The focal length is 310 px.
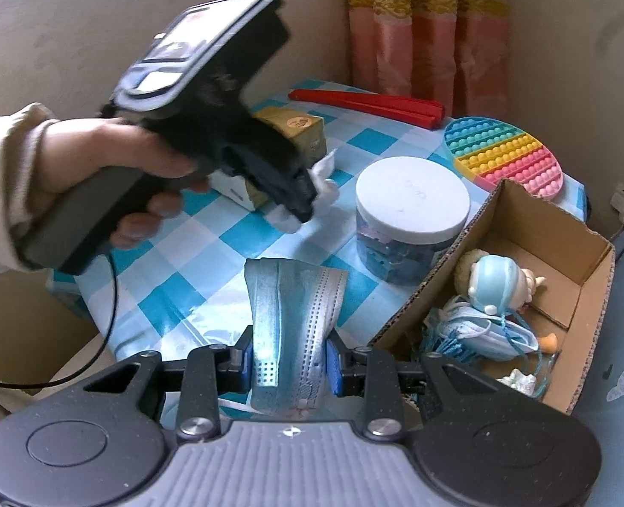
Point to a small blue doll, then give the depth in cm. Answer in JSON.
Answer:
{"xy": [494, 284], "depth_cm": 20.9}

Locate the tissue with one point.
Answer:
[323, 181]

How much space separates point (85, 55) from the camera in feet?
0.91

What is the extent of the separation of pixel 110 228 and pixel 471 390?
7.28 inches

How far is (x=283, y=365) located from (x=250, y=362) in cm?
1.9

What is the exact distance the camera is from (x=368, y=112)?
50.1 centimetres

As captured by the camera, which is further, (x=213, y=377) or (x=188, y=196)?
(x=188, y=196)

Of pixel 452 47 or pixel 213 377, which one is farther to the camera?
pixel 452 47

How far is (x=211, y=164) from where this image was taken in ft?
0.58

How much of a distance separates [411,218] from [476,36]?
0.74 meters

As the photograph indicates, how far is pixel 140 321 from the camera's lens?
281 mm

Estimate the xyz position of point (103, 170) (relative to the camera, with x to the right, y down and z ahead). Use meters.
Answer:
(-0.107, -0.044, 0.134)

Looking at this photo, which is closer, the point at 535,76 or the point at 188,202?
the point at 188,202

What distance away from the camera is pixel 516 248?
0.29 metres

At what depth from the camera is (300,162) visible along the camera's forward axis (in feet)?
0.57

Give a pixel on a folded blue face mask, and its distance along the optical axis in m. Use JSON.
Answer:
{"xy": [292, 309], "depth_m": 0.132}

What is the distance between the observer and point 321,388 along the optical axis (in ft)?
0.41

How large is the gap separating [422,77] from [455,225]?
54.7 centimetres

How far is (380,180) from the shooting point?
27.2 centimetres

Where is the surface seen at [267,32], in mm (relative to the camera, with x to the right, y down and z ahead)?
(-21, -113, 132)

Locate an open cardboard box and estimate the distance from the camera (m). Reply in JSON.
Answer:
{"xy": [559, 241], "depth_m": 0.248}
